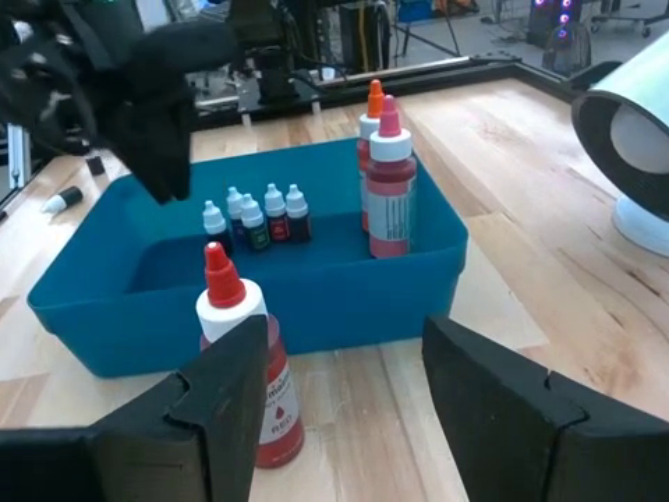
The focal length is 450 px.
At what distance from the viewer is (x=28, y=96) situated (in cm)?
23.2

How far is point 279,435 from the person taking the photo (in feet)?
0.690

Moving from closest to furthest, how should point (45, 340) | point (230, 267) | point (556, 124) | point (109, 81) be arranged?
1. point (230, 267)
2. point (109, 81)
3. point (45, 340)
4. point (556, 124)

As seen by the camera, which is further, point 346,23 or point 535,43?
point 535,43

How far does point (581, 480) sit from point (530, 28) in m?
3.945

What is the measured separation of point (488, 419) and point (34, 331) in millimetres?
360

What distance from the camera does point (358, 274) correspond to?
0.792 feet

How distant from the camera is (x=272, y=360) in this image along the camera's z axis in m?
0.184

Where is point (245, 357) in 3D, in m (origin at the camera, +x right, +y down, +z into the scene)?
(-0.016, 0.019, 0.081)

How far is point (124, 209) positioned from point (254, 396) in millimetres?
344

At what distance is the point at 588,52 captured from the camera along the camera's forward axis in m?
3.037

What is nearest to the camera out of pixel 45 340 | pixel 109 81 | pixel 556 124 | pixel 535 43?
pixel 109 81

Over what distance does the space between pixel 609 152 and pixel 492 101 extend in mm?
345

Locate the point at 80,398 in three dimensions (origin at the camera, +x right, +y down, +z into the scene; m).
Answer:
(-0.159, 0.092, 0.269)

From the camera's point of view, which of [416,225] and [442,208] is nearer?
[442,208]

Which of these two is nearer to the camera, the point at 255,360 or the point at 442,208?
the point at 255,360

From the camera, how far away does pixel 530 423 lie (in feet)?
0.220

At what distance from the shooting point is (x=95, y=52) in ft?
0.794

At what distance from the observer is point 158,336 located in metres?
0.251

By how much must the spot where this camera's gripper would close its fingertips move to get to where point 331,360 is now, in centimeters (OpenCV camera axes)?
(-0.5, 4.8, 16.8)

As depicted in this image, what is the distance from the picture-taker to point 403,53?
139.42 inches

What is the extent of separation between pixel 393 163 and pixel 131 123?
168 mm

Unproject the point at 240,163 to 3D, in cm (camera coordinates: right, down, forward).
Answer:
(-8.0, -7.4, 38.1)

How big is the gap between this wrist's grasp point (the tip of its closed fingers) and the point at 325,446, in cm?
14.5

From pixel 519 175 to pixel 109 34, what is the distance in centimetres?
37.1

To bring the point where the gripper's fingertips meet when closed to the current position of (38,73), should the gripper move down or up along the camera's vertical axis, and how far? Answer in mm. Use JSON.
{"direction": "up", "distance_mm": 117}

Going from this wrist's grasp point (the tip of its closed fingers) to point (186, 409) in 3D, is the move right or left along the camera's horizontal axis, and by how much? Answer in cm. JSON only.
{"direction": "left", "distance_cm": 2.3}
